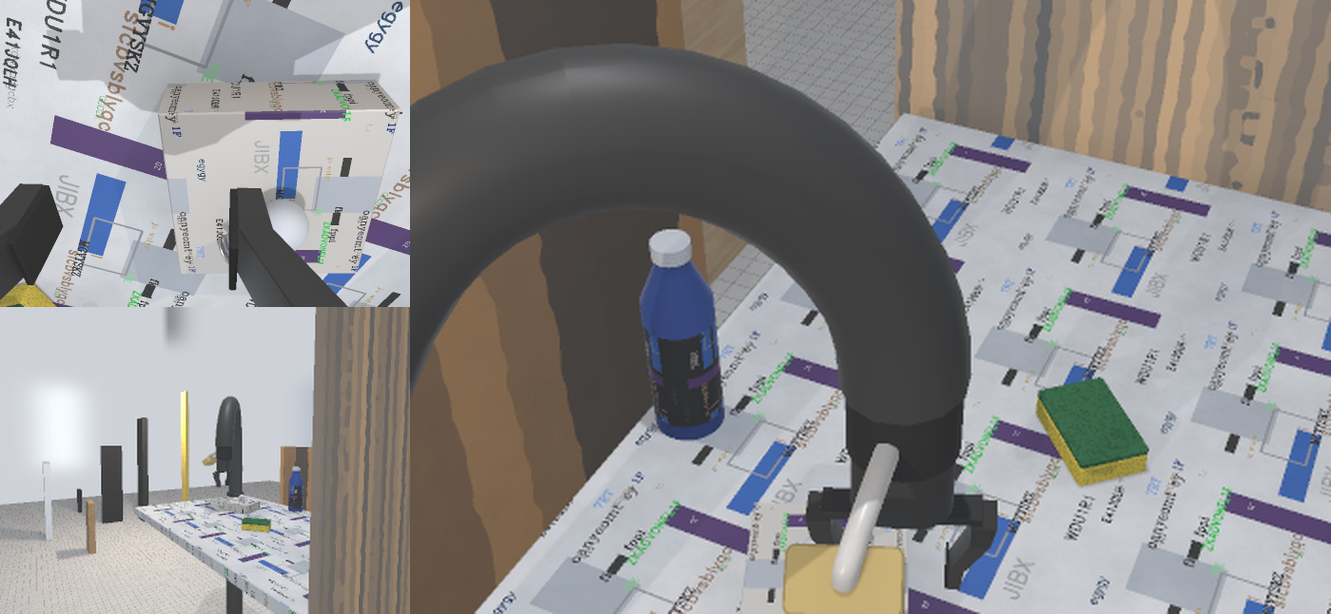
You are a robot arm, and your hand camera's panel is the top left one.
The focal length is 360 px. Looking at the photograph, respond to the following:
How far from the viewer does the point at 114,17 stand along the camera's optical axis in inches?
7.10

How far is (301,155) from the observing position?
0.178 metres

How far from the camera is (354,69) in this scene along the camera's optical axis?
0.616ft

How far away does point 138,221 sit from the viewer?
0.854 feet

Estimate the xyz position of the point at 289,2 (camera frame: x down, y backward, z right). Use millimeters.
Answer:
(-73, -171, 41)

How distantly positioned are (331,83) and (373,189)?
0.198 feet

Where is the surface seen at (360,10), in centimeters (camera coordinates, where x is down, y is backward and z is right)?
(-7.0, -17.1, 7.6)

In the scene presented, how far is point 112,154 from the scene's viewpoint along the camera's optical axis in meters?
0.228

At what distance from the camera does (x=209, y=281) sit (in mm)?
295

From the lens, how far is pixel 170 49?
188mm

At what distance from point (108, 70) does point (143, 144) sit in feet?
0.163

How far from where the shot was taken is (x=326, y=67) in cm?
18.8

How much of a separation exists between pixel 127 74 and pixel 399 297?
27.7 cm

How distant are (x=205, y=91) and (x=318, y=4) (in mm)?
70

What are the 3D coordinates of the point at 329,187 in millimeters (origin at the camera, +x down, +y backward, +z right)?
(18, -189, 66)

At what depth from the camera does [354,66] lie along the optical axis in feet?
0.613
